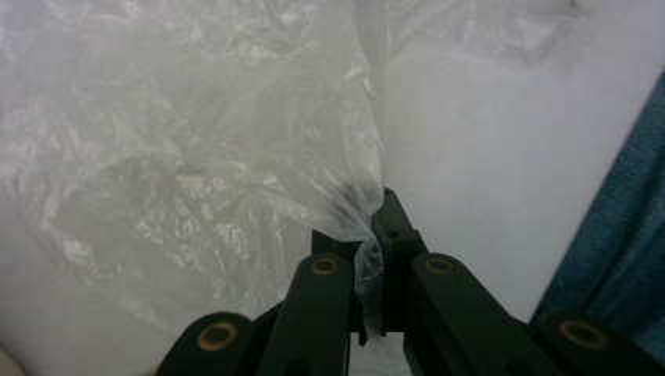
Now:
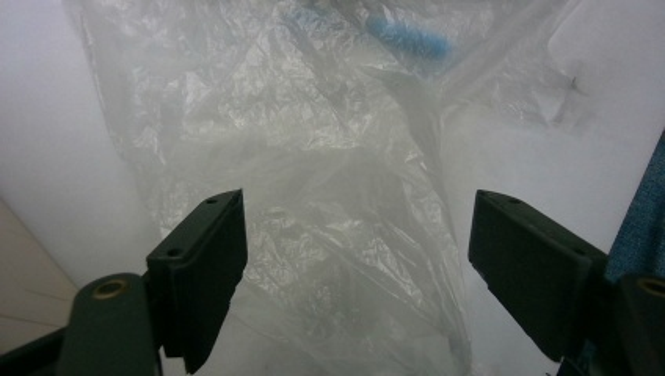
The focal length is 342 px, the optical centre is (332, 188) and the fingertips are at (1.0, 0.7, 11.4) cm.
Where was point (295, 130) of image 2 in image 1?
[210, 24]
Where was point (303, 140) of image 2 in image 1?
[220, 39]
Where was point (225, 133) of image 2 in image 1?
[109, 21]
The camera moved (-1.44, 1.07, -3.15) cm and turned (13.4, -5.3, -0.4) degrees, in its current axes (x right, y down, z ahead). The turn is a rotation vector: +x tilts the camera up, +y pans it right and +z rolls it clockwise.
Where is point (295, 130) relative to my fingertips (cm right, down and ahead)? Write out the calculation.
Match in image 1: (210, 24)
Lens distortion: small
With the camera's turn undone = (210, 24) rotated by (-13.4, 5.3, 0.4) degrees = (253, 116)
Disparity in x = 253 − 295 = -42 px
Pixels from centre = 253 − 332 = -79 px
Depth = (focal length × move right − pixels from centre × move ahead) ÷ disparity = (342 × (-1.44) − (-79) × (-3.15)) ÷ (-42) = (-492.48 − 248.85) ÷ (-42) = -741.33 ÷ (-42) = 17.7 cm
Right of the camera = (x − centre x) × depth ÷ focal length = (295 − 332) × 17.7 ÷ 342 = -1.9 cm
Down from the camera = (y − centre y) × depth ÷ focal length = (130 − 188) × 17.7 ÷ 342 = -3.0 cm
From the fingertips = (right, down, depth) − fingertips = (-1.9, -3.0, 17.7) − (1.0, 0.7, 11.4) = (-2.9, -3.7, 6.3) cm
Between the fingers? no
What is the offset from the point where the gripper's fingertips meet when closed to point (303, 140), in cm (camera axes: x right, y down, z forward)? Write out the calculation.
Match in image 1: (220, 39)
Lens distortion: small
With the camera's turn undone = (220, 39) rotated by (-13.4, 5.3, 0.4) degrees = (261, 129)
Disparity in x = 261 − 303 = -42 px
Pixels from centre = 261 − 332 = -71 px
Depth = (focal length × move right − pixels from centre × move ahead) ÷ disparity = (342 × (-1.44) − (-71) × (-3.15)) ÷ (-42) = (-492.48 − 223.65) ÷ (-42) = -716.13 ÷ (-42) = 17.1 cm
Right of the camera = (x − centre x) × depth ÷ focal length = (303 − 332) × 17.1 ÷ 342 = -1.5 cm
Down from the camera = (y − centre y) × depth ÷ focal length = (140 − 188) × 17.1 ÷ 342 = -2.4 cm
From the fingertips = (right, down, depth) − fingertips = (-1.5, -2.4, 17.1) − (1.0, 0.7, 11.4) = (-2.5, -3.1, 5.7) cm
Between the fingers? no
